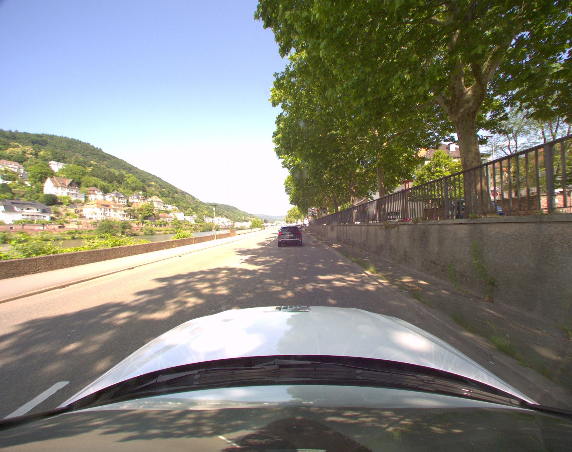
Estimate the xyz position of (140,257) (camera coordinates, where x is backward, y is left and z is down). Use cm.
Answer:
(-1189, 832, 181)

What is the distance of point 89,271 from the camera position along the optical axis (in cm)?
831

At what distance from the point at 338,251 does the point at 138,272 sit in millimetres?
9007

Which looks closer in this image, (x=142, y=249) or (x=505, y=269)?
(x=505, y=269)

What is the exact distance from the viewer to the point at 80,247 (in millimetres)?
10815

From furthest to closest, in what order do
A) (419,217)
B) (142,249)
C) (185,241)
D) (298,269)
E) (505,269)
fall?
(185,241) → (142,249) → (298,269) → (419,217) → (505,269)

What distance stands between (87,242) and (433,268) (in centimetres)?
1605

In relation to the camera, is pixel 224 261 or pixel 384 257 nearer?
pixel 384 257

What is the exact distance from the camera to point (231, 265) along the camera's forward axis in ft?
27.2

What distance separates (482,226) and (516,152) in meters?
1.26

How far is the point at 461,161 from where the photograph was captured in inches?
331

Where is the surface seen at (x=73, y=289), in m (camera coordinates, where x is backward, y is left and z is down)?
(-5.93, 6.00, 1.78)

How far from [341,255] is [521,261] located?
6.91 m

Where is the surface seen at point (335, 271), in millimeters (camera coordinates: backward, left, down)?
(-6948, -1476, 1491)

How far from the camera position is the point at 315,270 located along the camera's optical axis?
23.7 ft

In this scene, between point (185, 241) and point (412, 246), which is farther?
point (185, 241)

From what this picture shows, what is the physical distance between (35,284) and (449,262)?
1128 cm

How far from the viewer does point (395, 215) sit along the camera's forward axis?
24.6ft

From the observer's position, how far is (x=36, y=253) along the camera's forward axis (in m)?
9.28

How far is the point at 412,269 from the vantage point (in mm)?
6181

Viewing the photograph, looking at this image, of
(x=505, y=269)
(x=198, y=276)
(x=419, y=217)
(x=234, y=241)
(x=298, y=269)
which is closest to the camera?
(x=505, y=269)

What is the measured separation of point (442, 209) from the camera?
16.9 feet

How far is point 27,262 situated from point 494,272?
13.8 m
